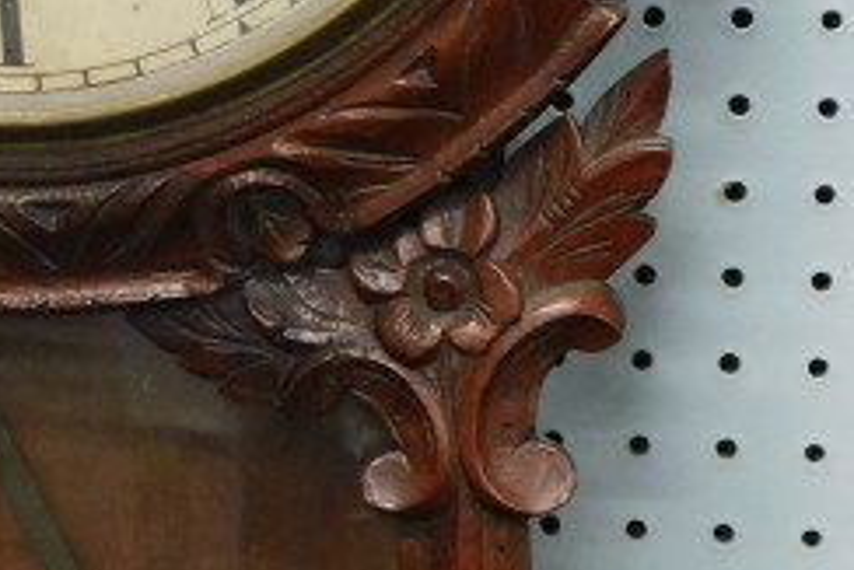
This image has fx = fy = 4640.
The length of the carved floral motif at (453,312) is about 0.13 m.
